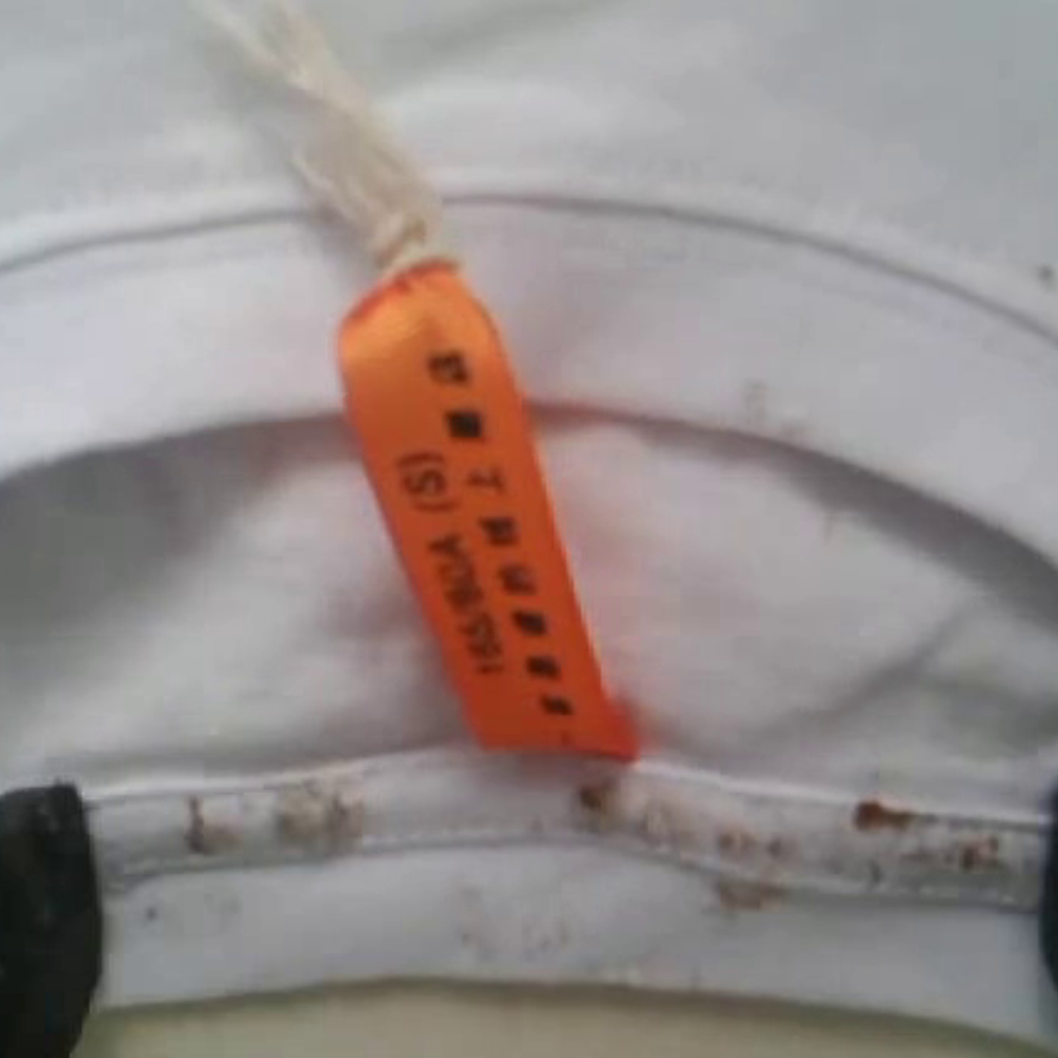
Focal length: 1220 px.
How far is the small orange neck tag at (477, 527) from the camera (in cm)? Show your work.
Physical size ≈ 1.3 cm
Endpoints: (402, 554), (547, 503)
Size in pixels = sqrt((547 - 402)^2 + (554 - 503)^2) = 154 px
Distance = focal length * physical size / size in pixels = 1220 * 1.3 / 154 = 10.3 cm
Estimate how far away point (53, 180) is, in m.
0.105
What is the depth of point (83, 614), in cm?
11.4
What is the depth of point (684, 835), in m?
0.118
